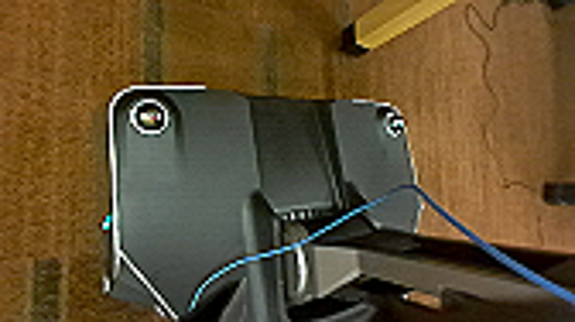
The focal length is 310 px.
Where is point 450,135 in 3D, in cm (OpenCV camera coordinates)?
(71.8, -11.4, 137.0)

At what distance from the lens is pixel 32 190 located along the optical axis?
62.2cm

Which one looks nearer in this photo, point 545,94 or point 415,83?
point 415,83

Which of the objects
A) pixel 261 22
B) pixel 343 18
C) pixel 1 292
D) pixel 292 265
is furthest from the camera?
pixel 343 18

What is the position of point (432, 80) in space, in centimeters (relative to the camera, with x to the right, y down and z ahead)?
(62.9, -34.9, 134.1)

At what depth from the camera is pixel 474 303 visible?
9.26 inches

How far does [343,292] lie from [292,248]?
10.6cm

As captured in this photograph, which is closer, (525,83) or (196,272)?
(196,272)

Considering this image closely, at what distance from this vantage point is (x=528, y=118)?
1768mm

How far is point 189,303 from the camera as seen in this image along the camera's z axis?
45.6 cm

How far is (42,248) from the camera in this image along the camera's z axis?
621 millimetres

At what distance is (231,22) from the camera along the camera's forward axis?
2.885ft

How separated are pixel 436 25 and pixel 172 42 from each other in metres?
1.17

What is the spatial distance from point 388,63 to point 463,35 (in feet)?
1.92

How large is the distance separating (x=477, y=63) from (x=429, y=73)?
1.320 feet

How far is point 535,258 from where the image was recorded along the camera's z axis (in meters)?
0.29

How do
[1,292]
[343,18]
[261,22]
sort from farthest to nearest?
[343,18] > [261,22] > [1,292]

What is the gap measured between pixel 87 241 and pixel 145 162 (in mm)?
326

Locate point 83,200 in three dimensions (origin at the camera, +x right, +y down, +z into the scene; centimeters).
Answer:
(-43.4, 8.4, 66.3)

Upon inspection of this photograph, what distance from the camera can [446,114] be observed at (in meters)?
1.37

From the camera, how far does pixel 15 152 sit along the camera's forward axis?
24.18 inches

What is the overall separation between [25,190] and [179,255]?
397 millimetres

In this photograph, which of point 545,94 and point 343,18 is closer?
point 343,18
